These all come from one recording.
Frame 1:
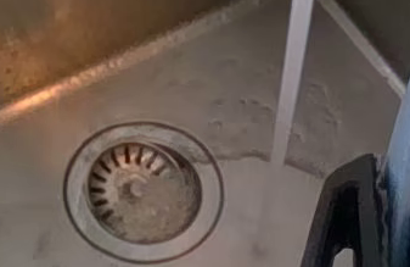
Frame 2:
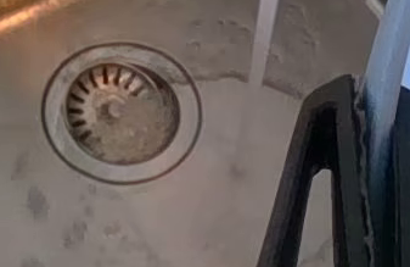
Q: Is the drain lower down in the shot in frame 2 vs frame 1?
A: No
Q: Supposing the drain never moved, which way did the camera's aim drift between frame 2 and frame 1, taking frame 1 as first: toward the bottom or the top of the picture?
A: The bottom
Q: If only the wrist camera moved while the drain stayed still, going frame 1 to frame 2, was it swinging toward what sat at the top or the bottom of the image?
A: The bottom
